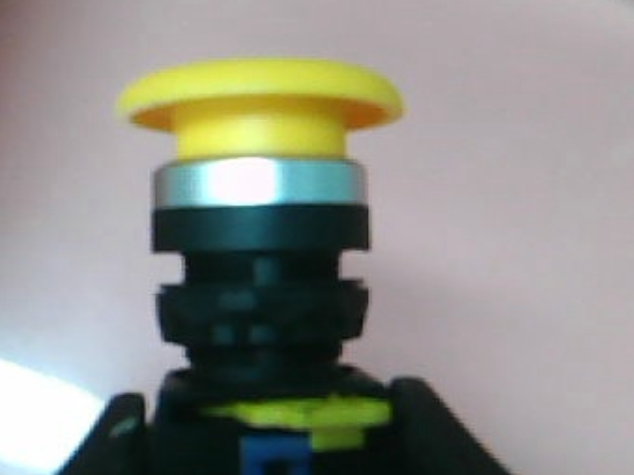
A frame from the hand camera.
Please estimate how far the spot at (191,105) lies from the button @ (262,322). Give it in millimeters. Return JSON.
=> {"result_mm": 27}
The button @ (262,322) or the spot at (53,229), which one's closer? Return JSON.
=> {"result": "button @ (262,322)"}
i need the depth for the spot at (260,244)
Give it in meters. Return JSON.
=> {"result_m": 0.103}
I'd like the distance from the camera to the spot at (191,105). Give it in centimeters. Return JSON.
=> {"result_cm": 10.7}
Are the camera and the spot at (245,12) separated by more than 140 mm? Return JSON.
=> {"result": true}
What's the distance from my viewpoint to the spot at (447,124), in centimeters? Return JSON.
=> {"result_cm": 28.1}
